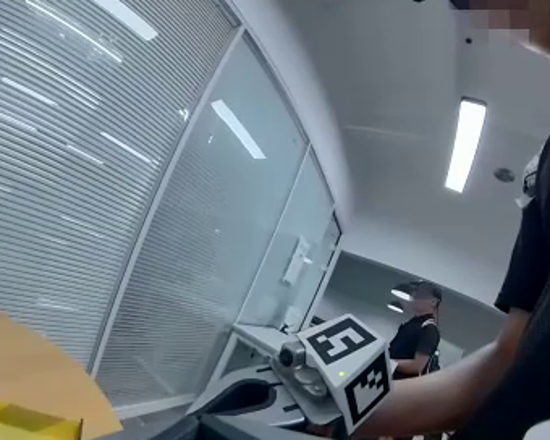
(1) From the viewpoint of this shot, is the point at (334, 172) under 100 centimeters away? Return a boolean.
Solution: false
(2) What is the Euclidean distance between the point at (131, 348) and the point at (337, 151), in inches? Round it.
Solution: 105 inches
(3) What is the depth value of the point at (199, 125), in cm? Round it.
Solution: 117 centimeters
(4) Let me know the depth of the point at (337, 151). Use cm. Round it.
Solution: 279 centimeters
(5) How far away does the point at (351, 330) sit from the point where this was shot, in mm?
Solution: 224 millimeters
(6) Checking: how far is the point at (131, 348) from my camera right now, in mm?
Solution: 971 millimeters
